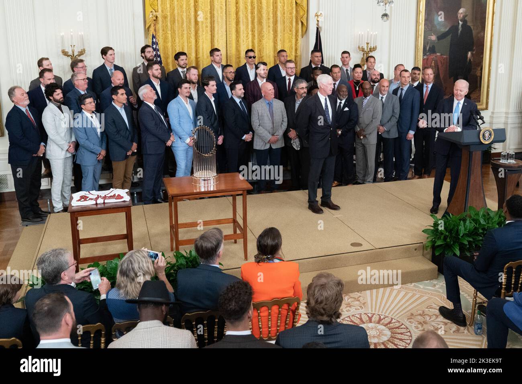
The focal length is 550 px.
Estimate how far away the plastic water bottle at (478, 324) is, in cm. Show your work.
Endpoints: (478, 311), (478, 335)
Physical span: about 21.5 cm
Span in pixels = 335 - 311 = 24 px
Depth = focal length * physical span / span in pixels = 550 * 21.5 / 24 = 492.7 cm
